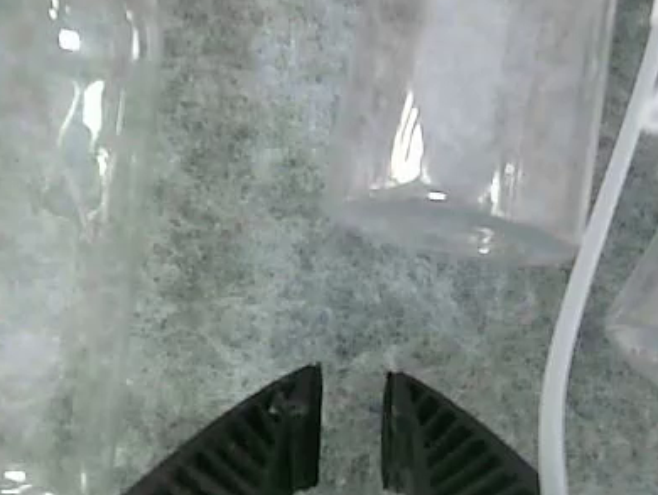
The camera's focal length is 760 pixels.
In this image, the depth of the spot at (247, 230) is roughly 148 millimeters.
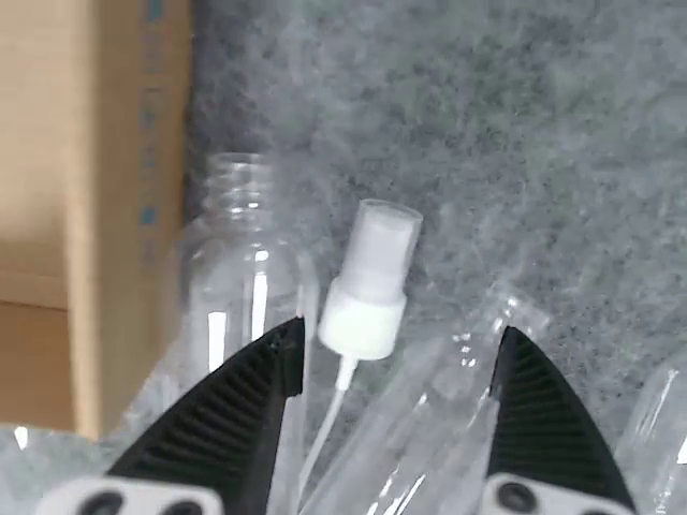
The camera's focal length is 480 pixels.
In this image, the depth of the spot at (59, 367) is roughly 141 millimeters.
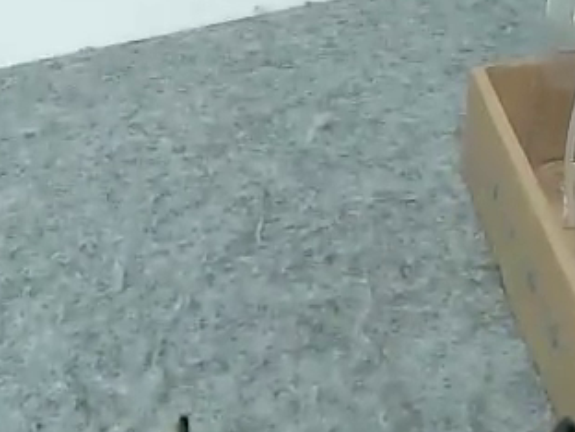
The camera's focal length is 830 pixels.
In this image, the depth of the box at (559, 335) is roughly 246 millimeters.
